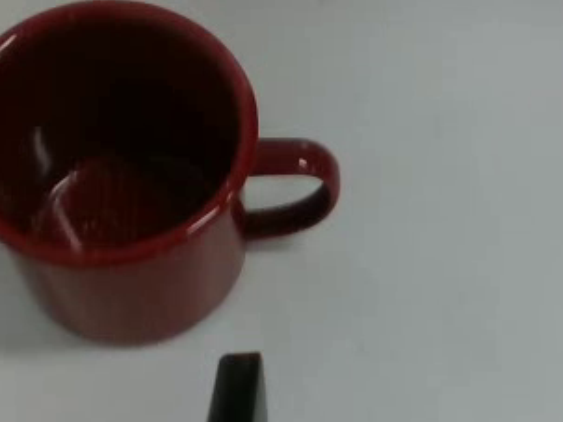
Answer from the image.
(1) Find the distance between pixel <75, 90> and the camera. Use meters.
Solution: 0.420 meters.
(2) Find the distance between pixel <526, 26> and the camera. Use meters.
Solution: 0.497 meters.
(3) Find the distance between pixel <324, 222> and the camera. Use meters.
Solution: 0.456 meters.
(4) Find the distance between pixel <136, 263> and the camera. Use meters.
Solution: 0.351 meters.
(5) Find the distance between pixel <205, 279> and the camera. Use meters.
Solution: 0.400 meters.
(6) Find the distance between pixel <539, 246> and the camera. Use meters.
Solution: 0.451 meters.
